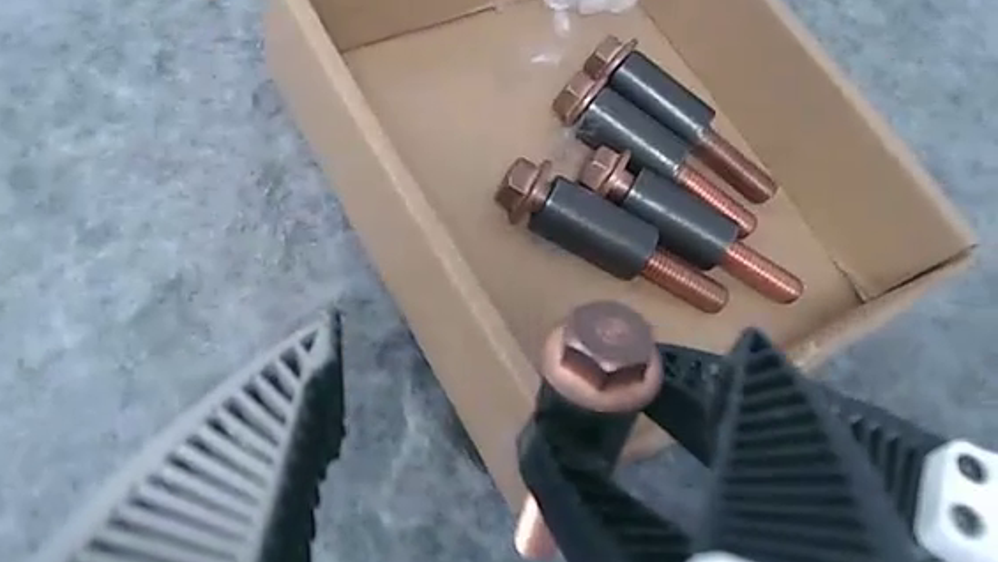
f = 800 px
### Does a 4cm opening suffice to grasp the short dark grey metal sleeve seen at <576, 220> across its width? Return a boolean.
True

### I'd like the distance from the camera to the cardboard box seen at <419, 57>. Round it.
24cm.

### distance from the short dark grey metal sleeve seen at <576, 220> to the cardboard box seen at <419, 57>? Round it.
7cm.

